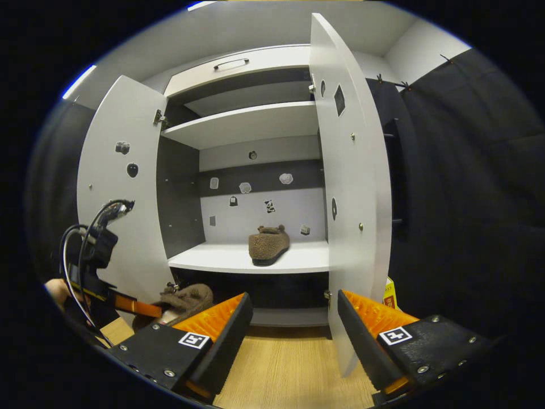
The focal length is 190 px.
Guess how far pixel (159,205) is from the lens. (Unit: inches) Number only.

18.8

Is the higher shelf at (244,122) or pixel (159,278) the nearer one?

pixel (159,278)

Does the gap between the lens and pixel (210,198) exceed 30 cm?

Yes.

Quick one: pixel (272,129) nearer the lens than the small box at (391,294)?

No.

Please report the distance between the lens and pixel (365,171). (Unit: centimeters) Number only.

14.5

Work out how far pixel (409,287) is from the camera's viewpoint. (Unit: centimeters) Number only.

70.7

